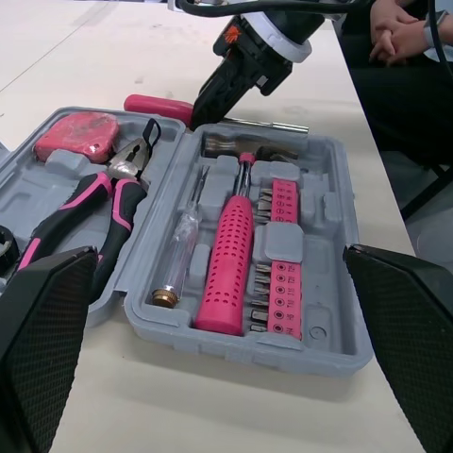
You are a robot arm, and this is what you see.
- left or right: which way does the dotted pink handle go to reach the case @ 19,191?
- left
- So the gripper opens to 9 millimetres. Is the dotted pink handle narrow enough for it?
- no
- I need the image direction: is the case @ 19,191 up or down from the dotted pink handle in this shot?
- up
